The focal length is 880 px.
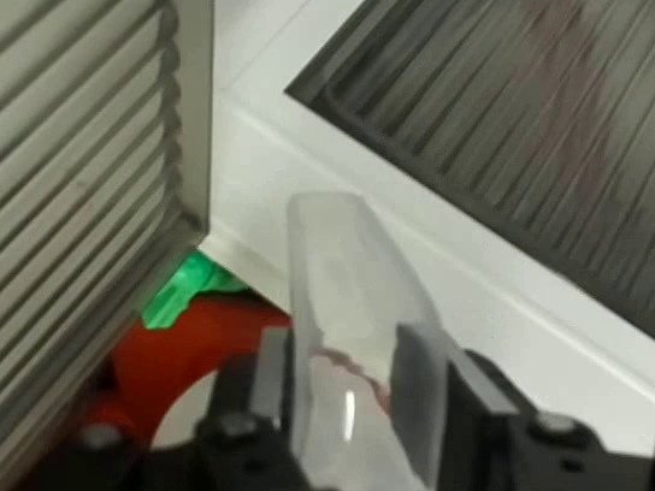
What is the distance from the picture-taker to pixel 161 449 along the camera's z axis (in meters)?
0.12

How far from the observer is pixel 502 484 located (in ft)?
0.45

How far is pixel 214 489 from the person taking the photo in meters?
0.11

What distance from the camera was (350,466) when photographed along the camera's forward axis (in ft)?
0.56

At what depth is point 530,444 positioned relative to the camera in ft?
0.43

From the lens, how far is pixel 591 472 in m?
0.12

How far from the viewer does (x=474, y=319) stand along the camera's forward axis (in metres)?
0.33

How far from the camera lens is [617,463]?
5.08 inches
